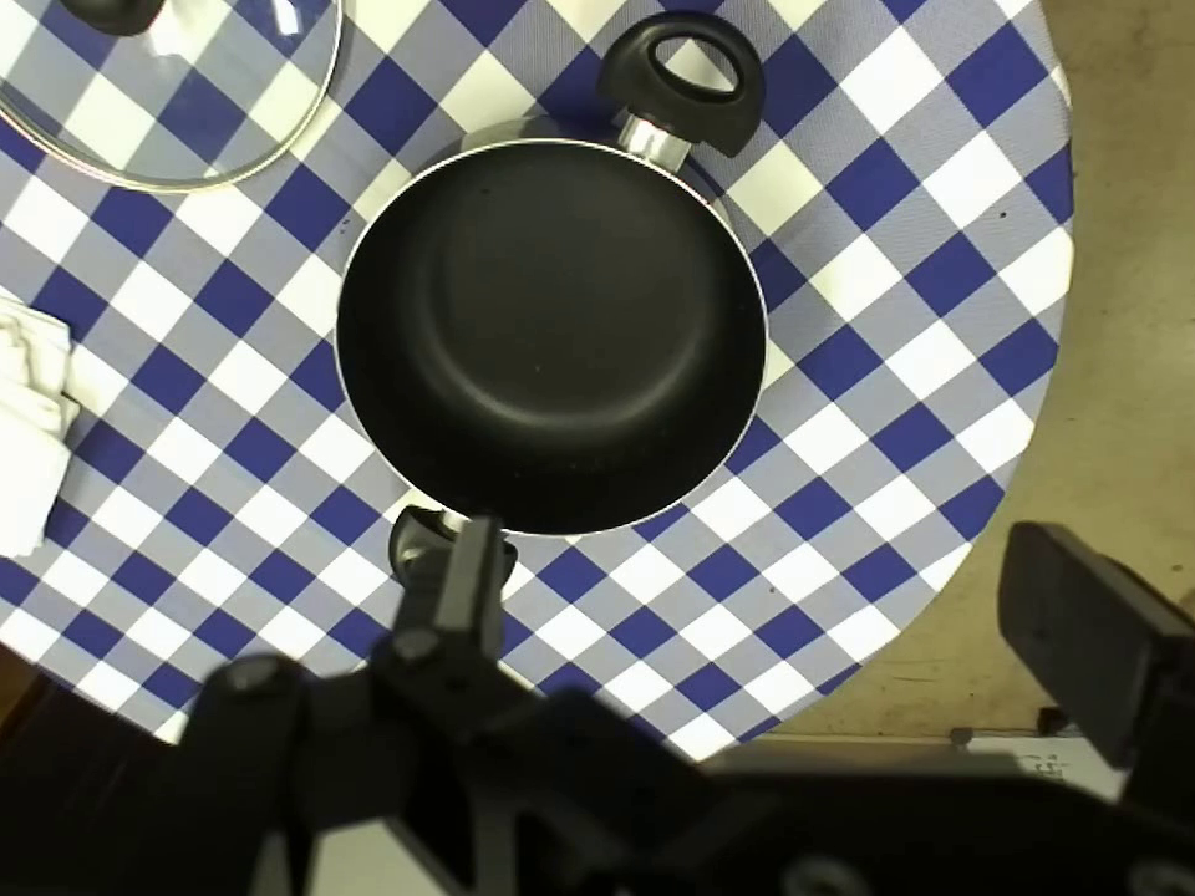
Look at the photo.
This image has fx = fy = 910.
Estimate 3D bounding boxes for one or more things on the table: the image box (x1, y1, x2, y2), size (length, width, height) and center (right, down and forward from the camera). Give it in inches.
black cooking pot: [336, 12, 767, 535]; [11.5, 9.5, 4.3]; [-1.1, -3.6, 21.5] in

